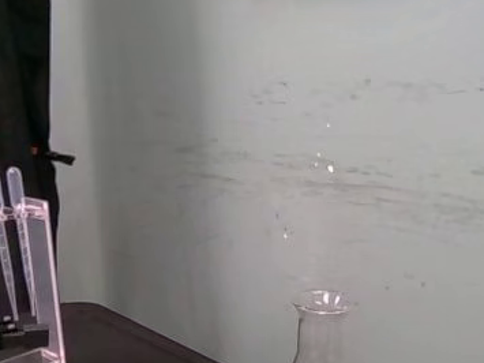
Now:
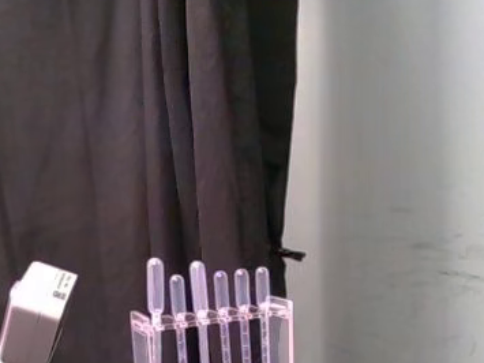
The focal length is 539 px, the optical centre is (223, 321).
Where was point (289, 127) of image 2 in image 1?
[47, 17]
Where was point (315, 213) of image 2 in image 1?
[84, 115]
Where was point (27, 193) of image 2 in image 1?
out of view
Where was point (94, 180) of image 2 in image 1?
out of view
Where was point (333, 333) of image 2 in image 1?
[110, 238]
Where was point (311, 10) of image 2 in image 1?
out of view
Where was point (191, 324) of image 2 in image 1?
out of view
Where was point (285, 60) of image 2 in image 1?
out of view
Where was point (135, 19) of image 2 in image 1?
out of view
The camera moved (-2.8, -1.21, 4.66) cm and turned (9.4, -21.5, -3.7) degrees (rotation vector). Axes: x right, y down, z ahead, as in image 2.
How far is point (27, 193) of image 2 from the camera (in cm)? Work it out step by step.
Same point in image 1: out of view, so can't triangulate
Estimated depth ~ 107.8 cm
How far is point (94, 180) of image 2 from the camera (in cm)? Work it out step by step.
Same point in image 1: out of view, so can't triangulate
Estimated depth ~ 109.4 cm
